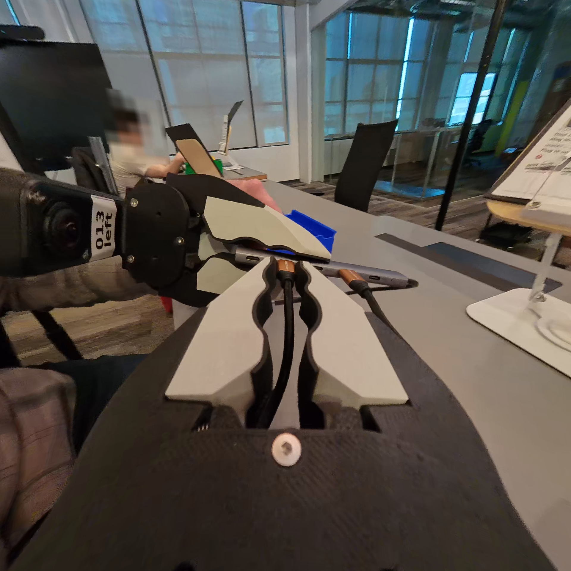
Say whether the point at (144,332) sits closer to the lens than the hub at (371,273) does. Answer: no
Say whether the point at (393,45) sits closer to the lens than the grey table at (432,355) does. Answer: no
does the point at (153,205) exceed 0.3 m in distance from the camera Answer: no
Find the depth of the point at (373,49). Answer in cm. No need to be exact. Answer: 477
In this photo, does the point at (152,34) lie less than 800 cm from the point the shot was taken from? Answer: yes
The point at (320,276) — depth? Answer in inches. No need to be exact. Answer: 5
